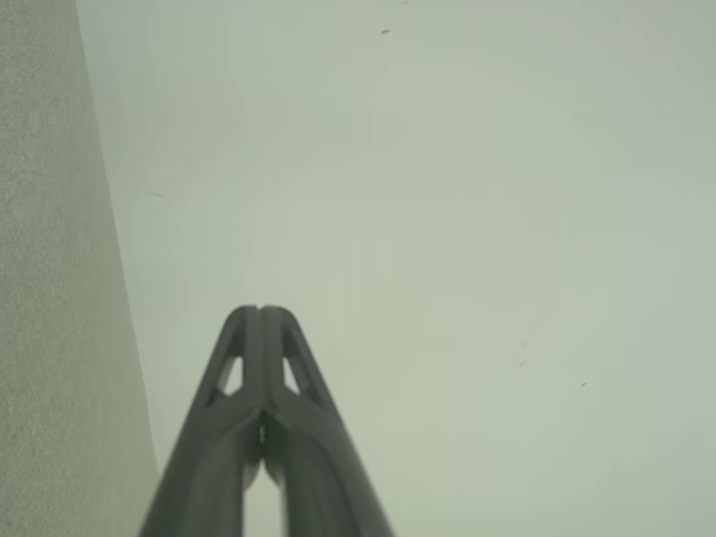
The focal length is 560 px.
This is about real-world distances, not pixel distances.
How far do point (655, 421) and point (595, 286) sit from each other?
11.58 inches

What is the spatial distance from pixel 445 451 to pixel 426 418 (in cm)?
8.3

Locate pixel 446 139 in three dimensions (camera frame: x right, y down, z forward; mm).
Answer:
(93, -141, 631)

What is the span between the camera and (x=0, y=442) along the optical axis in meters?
0.221

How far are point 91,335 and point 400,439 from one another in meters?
0.632

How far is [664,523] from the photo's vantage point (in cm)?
110.2

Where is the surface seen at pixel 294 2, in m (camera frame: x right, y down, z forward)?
(-0.060, -0.256, 0.525)

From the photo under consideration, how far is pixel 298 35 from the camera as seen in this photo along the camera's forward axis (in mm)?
542

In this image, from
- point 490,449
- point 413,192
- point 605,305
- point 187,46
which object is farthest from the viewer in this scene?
point 490,449

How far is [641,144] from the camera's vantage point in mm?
665

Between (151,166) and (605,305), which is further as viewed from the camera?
(605,305)

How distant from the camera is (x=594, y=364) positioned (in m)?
0.841

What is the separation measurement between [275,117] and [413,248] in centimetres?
23.7

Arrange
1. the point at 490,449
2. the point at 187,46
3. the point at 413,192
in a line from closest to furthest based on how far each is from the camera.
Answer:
1. the point at 187,46
2. the point at 413,192
3. the point at 490,449

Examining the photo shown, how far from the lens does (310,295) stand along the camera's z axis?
724 millimetres

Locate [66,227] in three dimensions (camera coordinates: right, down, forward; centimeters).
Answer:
(-17.0, -2.4, 29.7)

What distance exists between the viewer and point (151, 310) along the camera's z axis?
2.316ft

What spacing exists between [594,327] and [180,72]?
617 mm

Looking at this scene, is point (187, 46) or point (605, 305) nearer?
point (187, 46)

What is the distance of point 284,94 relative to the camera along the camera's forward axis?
572 mm

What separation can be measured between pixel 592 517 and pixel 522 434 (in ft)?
0.959

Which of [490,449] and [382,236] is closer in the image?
[382,236]

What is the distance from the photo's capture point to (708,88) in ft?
2.093
